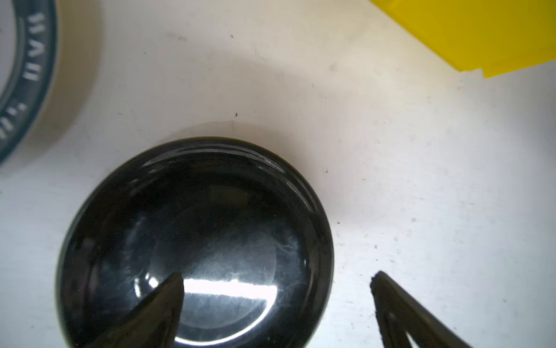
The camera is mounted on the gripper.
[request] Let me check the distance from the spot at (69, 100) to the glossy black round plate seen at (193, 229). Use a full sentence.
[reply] A straight line from the spot at (69, 100) to the glossy black round plate seen at (193, 229) would be 0.094 metres long.
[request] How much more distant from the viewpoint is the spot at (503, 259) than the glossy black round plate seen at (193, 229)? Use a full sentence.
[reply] The camera's distance to the spot at (503, 259) is greater than its distance to the glossy black round plate seen at (193, 229) by 0.072 metres.
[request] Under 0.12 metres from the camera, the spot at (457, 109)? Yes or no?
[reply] No
